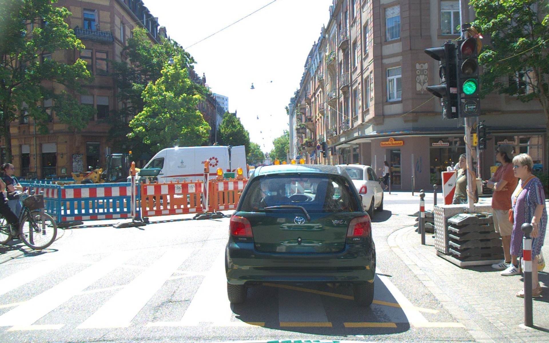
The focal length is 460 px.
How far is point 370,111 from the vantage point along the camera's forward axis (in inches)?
1175

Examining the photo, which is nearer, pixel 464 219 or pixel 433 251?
pixel 464 219

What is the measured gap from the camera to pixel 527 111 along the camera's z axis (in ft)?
89.6

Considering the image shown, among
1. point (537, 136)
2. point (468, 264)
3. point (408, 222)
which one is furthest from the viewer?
point (537, 136)

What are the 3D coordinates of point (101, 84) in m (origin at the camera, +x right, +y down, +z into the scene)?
(-14.88, -6.72, 38.73)

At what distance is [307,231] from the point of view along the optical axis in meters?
4.61

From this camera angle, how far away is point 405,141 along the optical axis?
27449 mm

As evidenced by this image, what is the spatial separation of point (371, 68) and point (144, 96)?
16490mm

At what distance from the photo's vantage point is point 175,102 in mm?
34271

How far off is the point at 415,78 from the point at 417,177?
5.55 m

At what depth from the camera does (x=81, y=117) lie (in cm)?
3279

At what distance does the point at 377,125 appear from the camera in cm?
2889

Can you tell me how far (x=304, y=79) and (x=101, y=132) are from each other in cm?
4622

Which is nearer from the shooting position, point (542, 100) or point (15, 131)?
point (542, 100)

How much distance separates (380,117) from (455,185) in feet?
68.9

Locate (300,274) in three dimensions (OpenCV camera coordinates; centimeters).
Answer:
(21, 98, 448)

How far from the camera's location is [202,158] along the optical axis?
82.1ft

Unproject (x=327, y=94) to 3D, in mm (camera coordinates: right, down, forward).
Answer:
(5525, -8097, 53012)

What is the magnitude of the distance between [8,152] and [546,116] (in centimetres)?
3495

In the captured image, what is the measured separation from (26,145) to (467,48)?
41.5 meters

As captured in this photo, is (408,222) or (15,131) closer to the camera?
(408,222)

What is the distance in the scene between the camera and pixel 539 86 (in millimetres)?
22051

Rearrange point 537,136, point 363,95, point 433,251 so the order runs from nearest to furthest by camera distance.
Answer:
point 433,251
point 537,136
point 363,95
